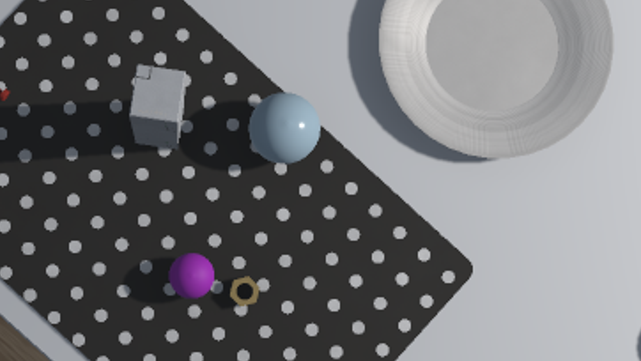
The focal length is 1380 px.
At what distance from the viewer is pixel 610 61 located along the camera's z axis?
1.34 meters

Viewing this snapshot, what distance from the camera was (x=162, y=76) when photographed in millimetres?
1124

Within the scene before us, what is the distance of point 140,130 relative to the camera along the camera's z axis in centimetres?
120.3

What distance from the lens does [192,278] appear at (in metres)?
1.26

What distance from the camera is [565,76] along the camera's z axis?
135.4 centimetres

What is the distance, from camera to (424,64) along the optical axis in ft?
4.41

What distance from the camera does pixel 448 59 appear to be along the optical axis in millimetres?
1348

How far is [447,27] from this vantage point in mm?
1350

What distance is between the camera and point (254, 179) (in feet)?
4.33

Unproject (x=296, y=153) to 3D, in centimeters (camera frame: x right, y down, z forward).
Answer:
(-2.2, -2.5, 127.2)
